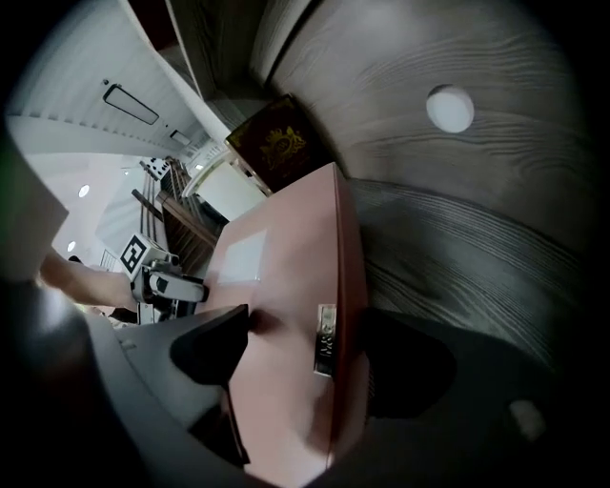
Based on this photo, what's the distance between pixel 433,250 and pixel 386,119, in cm? Just the number. 17.1
Based on this photo, what's the distance between pixel 173,245 and pixel 370,113, in cm? Just the number. 378.6
Based on this photo, what's the distance between pixel 236,226 and pixel 273,243, in cm? Just the number. 11.0
the camera and pixel 433,250 less than 7 cm apart? no
Estimate how far from the lens pixel 236,226 is. (Unit: cm) Just the number. 21.4
Pixel 243,152 — depth, in cm? Just the number. 23.9
Camera-to-pixel 273,243 range, in cm? Just the number. 13.8
